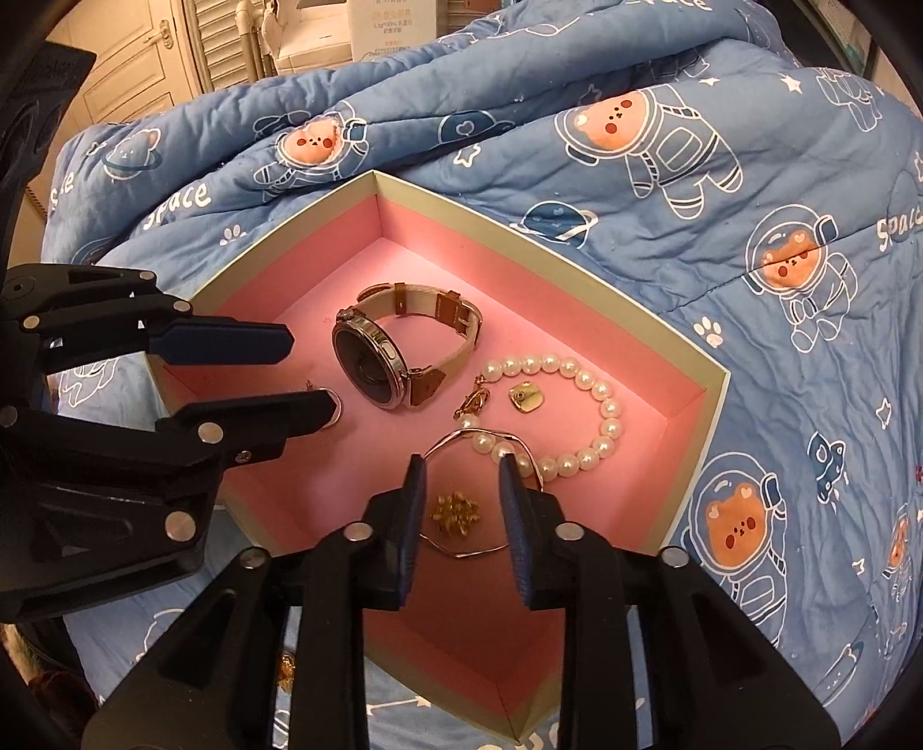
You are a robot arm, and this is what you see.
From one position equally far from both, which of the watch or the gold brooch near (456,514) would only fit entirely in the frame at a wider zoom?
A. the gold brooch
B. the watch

B

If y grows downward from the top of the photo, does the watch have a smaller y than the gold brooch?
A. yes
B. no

A

